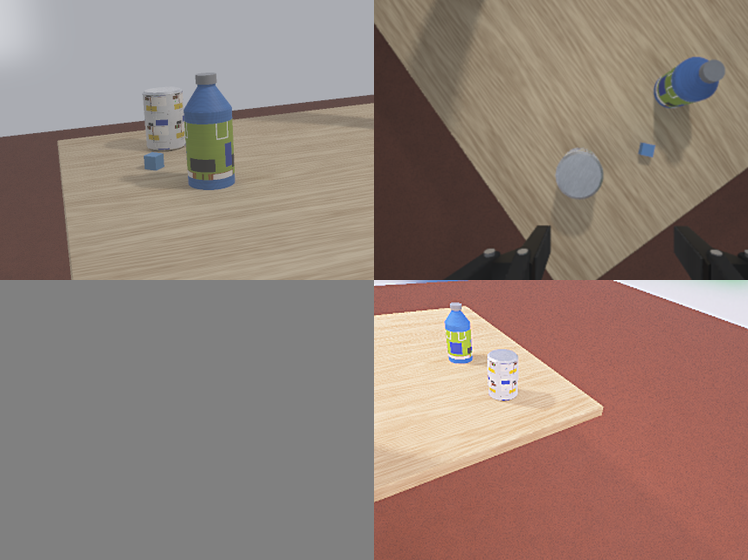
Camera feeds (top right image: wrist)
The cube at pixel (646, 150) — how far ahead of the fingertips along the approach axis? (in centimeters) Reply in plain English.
The approach depth from the fingertips to the cube at pixel (646, 150) is about 31.7 centimeters.
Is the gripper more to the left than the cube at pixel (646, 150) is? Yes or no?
yes
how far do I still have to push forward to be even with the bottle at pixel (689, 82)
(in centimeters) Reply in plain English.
Depth-wise, along the approach, the bottle at pixel (689, 82) lies in front of the fingers by 21.5 centimeters.
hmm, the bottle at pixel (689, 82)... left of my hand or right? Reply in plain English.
Measured against the claw, the bottle at pixel (689, 82) lies right.
